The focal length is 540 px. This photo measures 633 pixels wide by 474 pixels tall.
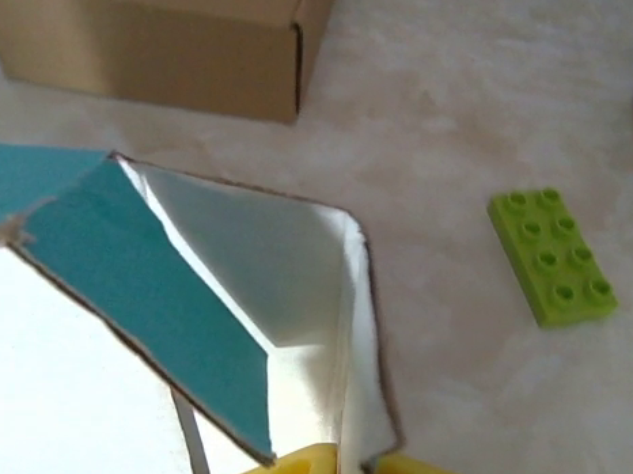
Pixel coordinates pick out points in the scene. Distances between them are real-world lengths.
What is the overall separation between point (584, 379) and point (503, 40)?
0.22m

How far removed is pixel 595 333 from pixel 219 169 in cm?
17.7

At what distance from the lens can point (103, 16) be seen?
247 millimetres

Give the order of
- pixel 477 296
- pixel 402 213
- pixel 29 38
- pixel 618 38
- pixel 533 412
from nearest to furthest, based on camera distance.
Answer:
1. pixel 533 412
2. pixel 477 296
3. pixel 402 213
4. pixel 29 38
5. pixel 618 38

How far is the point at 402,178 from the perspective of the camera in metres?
0.25

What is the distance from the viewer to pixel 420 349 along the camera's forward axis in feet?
0.66

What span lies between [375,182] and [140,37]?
12.6cm

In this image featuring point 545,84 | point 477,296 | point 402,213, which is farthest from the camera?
point 545,84

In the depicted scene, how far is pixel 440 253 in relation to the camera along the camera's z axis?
0.23 metres

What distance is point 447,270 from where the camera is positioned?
0.22 m

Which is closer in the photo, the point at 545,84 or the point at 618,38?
the point at 545,84

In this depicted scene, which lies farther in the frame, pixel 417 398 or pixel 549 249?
pixel 549 249

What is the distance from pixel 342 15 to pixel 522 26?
113mm

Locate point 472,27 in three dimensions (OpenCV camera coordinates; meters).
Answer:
(0.096, -0.129, 0.333)

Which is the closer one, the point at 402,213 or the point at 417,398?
the point at 417,398

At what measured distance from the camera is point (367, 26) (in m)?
0.33

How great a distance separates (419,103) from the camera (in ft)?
0.94

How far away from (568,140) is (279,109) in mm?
150

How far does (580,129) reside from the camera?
28.1 centimetres

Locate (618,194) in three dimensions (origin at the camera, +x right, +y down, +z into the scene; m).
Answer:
(0.147, -0.021, 0.254)

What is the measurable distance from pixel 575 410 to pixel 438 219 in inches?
3.81

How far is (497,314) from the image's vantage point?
8.29 inches

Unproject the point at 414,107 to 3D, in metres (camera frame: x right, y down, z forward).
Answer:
(0.052, -0.068, 0.284)
